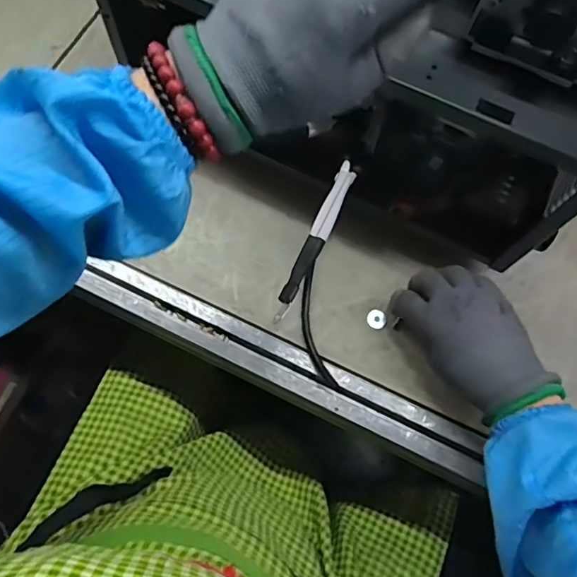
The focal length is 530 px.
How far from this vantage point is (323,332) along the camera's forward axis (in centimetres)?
51.7

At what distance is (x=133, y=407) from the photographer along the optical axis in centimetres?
63.0

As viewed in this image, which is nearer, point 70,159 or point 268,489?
point 70,159

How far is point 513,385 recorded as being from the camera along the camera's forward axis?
421mm

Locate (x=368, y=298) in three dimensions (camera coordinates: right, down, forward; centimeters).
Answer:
(7.9, 0.9, 52.6)

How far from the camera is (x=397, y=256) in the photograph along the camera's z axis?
0.534 m

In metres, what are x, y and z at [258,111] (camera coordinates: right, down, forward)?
(-0.014, -0.086, 0.249)

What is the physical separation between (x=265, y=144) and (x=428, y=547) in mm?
478

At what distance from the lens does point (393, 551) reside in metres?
0.608

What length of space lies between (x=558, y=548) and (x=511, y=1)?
36.0 cm

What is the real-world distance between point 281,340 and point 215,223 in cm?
14.1

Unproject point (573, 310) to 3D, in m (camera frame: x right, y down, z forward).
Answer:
(0.284, 0.021, 0.536)

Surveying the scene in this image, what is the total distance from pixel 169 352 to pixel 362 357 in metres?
0.298

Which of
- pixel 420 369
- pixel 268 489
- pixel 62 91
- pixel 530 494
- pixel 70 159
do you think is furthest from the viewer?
pixel 268 489

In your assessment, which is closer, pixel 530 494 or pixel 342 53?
pixel 342 53

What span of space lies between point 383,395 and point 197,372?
11.40 inches

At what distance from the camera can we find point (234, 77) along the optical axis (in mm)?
243

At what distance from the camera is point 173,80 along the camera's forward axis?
24.6 centimetres

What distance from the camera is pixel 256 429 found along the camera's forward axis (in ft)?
2.320

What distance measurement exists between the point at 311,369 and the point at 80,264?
28.6cm

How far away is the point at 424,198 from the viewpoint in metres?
0.516

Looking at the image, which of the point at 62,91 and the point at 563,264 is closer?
the point at 62,91

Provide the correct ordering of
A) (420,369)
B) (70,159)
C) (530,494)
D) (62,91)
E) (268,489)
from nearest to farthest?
1. (62,91)
2. (70,159)
3. (530,494)
4. (420,369)
5. (268,489)
